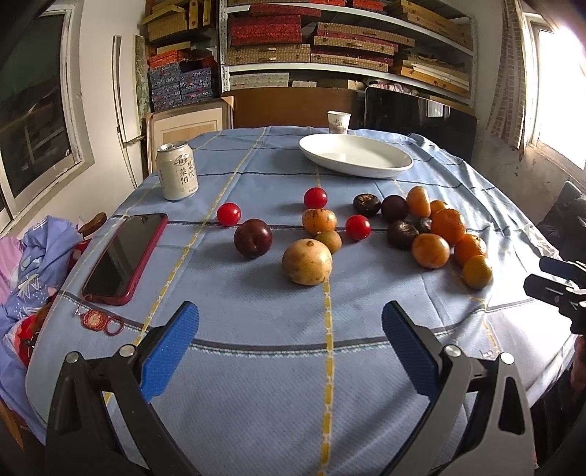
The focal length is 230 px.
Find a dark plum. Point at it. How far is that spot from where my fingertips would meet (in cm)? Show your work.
Where the fingertips would meet: pixel (289, 300), depth ≈ 13.1 cm
Dark plum: pixel (253, 238), depth ≈ 22.1 cm
Ahead = object depth - fingertip depth = 22.1 - 13.1 = 9.0 cm
Right of the fingertips ≈ -3.6 cm
Down from the fingertips ≈ -3.8 cm
Distance = sqrt(ahead^2 + right^2 + down^2) = sqrt(9.0^2 + (-3.6)^2 + (-3.8)^2) = 10.4 cm
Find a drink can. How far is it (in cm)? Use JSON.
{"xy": [177, 170], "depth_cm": 30.5}
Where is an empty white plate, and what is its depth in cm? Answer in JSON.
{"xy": [356, 155], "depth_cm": 50.7}
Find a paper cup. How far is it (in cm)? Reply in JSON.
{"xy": [339, 122], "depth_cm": 59.3}
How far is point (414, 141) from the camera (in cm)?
69.0
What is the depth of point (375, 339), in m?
0.15
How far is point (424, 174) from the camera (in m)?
0.45
